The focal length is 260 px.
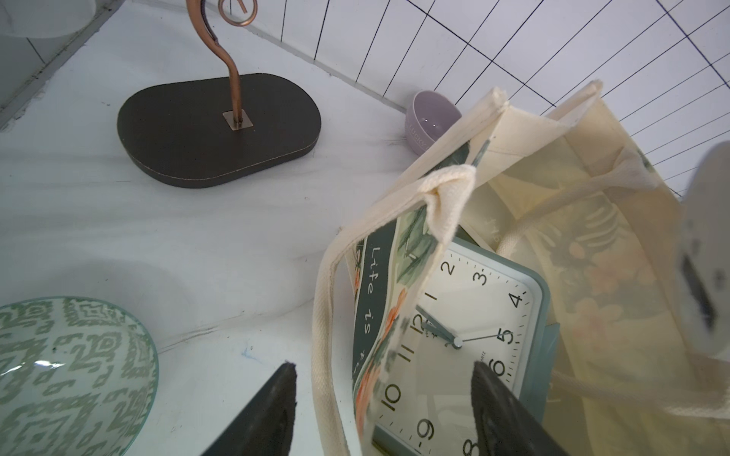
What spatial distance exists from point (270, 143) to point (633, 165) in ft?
1.146

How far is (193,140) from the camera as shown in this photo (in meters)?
0.278

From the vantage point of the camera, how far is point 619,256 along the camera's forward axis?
0.218 metres

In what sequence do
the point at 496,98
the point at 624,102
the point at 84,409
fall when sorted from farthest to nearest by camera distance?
the point at 624,102 → the point at 84,409 → the point at 496,98

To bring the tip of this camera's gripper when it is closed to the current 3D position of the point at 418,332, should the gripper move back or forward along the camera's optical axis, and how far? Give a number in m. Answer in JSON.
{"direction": "forward", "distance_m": 0.098}

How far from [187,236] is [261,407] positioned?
252 millimetres

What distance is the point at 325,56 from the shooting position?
0.445 meters

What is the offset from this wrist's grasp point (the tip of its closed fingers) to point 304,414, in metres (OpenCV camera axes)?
(-0.073, 0.122, 0.159)

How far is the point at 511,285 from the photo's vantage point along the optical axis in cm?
20.5

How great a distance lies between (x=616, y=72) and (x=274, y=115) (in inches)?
21.55

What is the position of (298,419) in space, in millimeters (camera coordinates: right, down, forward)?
(-78, 175, 250)

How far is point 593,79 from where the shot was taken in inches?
17.20

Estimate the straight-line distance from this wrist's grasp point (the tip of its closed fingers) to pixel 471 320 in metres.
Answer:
0.122

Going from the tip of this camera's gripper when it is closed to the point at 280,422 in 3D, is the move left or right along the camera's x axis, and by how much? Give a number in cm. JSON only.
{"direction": "left", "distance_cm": 3.1}

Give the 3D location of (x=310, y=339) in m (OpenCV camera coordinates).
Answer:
(-0.074, 0.114, 0.279)

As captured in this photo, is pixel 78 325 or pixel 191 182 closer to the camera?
pixel 78 325

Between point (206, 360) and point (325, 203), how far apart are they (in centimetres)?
20.2

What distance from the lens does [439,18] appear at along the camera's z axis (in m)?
0.386

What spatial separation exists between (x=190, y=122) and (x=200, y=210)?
0.307 feet

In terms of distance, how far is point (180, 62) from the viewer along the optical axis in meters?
0.320

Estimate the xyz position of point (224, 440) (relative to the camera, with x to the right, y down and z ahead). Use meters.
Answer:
(-0.037, 0.048, 0.061)

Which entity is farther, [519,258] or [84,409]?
[519,258]

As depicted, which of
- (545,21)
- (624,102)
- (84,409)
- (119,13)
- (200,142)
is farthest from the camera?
(624,102)

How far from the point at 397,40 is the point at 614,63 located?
35.0 centimetres

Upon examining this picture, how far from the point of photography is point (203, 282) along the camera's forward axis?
25.3 centimetres

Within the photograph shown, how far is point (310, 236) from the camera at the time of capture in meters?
0.319

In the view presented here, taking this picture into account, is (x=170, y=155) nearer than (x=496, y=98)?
No
